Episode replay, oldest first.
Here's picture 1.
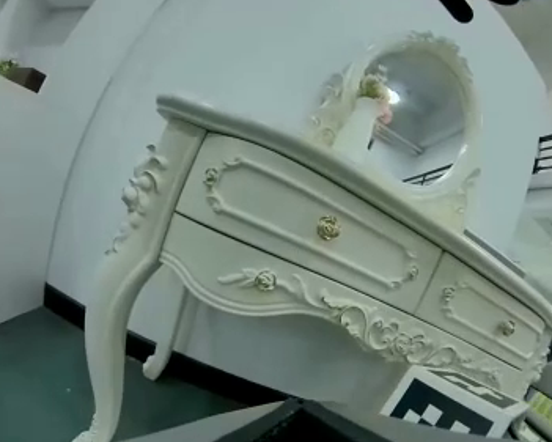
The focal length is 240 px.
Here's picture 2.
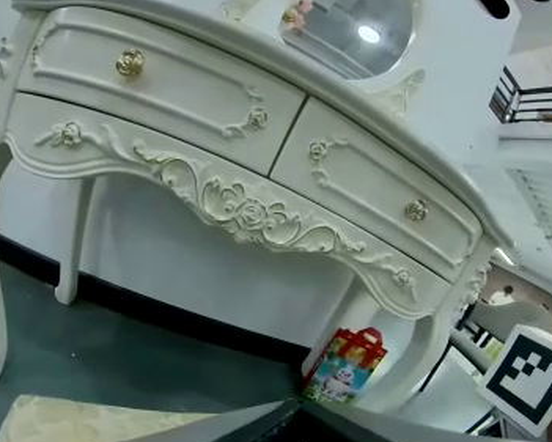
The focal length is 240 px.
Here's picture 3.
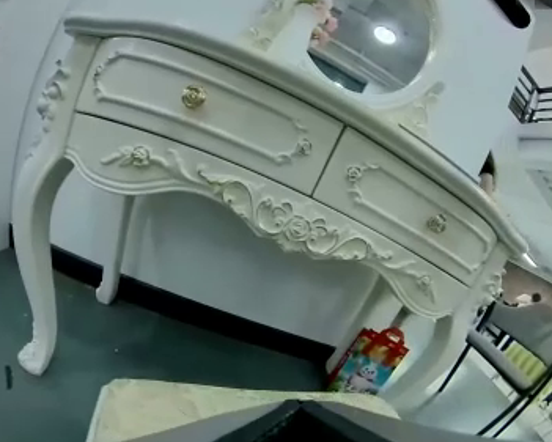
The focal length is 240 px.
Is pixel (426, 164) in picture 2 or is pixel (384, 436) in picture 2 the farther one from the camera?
It would be pixel (426, 164) in picture 2.

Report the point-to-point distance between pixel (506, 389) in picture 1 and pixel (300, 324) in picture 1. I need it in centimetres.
My estimate is 62.3 cm.

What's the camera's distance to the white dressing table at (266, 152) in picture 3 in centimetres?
34.5 cm, roughly.

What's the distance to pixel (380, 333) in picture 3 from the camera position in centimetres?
Its depth is about 66.9 cm.

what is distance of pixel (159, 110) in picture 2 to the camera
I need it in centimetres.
It's about 27.2 cm away.

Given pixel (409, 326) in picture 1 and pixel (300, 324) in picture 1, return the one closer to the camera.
Pixel (409, 326) in picture 1 is nearer the lens.

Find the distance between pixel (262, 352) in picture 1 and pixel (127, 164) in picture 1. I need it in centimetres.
Just about 80.2 cm.

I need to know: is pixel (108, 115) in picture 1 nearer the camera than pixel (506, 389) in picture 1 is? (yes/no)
No.

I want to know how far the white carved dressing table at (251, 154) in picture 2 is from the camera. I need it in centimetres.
Approximately 30.6 cm.

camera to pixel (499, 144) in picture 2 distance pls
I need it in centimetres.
The depth is 243.4 cm.

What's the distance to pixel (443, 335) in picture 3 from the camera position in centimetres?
I'd say 42.6 cm.

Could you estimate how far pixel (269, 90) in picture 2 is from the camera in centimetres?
That's 29.1 cm.

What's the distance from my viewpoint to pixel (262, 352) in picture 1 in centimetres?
73.6 cm, roughly.

